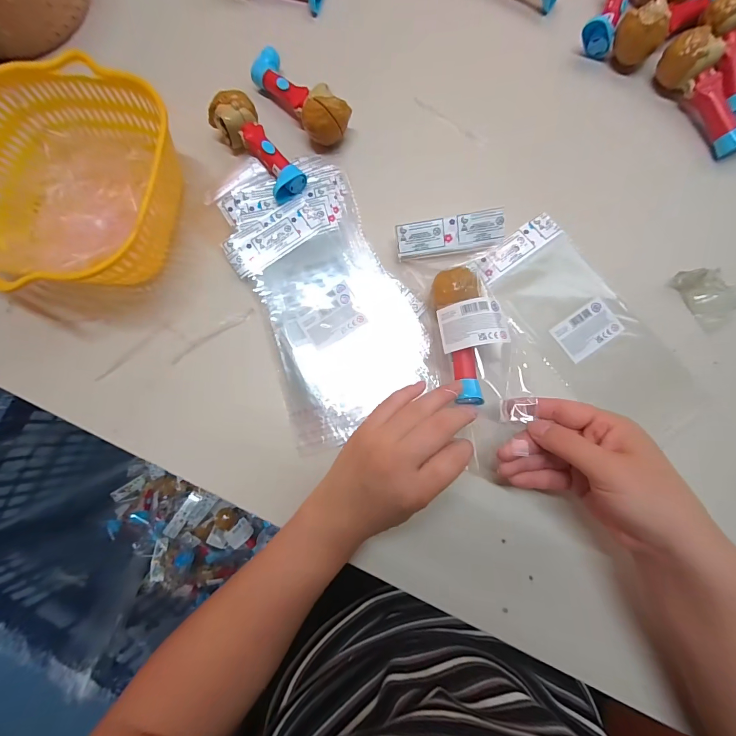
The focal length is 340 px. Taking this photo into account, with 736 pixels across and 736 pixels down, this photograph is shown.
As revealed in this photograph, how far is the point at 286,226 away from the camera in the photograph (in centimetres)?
34.9

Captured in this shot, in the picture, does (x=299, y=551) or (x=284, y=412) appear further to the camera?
(x=284, y=412)

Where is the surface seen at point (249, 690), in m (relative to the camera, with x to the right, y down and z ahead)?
(-0.088, 0.241, 0.257)

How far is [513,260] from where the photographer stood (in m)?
0.34

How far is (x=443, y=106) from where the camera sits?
434 millimetres

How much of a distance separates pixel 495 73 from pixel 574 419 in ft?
1.37

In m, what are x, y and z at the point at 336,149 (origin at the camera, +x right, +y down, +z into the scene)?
(-0.034, -0.235, 0.370)

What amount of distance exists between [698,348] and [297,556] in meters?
0.40

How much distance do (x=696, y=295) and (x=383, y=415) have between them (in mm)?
315

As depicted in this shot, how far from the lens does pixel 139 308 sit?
352mm

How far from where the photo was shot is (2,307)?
35.3 cm

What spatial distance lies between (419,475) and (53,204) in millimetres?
427

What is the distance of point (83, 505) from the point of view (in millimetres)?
877

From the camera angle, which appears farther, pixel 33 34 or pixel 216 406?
pixel 33 34

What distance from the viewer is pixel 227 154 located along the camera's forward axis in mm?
375

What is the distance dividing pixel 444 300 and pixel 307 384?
14.8 centimetres

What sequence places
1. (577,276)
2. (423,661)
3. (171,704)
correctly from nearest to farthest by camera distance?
(171,704) < (423,661) < (577,276)

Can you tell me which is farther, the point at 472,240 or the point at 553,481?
the point at 472,240

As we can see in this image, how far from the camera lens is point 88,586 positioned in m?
0.77

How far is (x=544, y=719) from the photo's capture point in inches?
9.24

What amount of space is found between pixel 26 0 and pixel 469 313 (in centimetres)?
56.2

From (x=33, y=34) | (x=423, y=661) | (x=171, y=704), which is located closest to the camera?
(x=171, y=704)

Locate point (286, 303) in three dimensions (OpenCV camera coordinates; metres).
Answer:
(-0.081, -0.064, 0.340)
